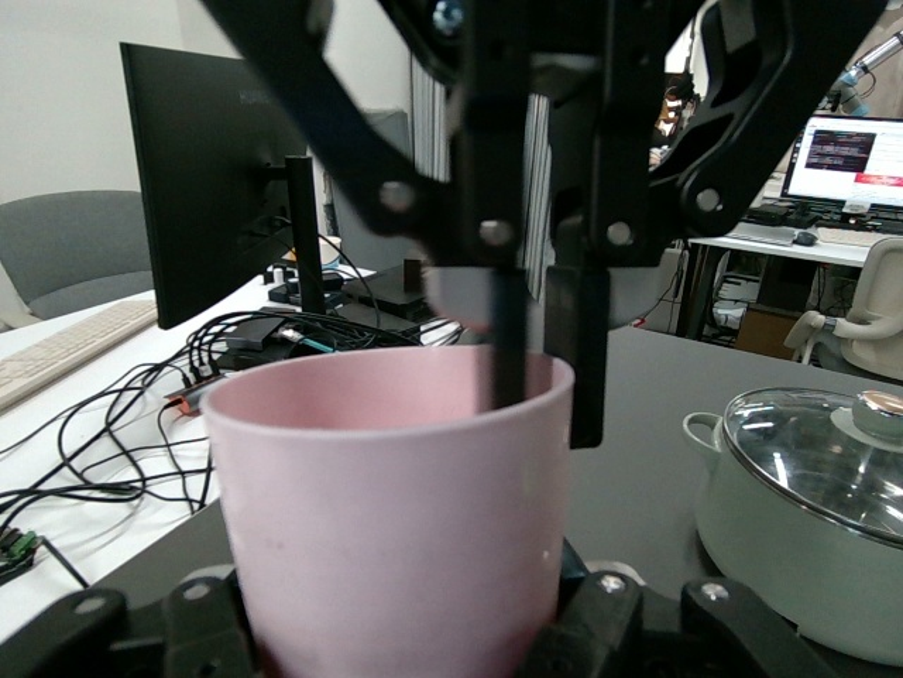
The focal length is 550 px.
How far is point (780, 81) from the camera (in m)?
0.12
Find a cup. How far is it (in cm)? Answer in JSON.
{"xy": [392, 512], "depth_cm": 7.9}
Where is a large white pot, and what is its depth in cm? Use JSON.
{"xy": [782, 528], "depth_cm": 45.1}
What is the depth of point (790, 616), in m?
0.46
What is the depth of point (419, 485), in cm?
7.9
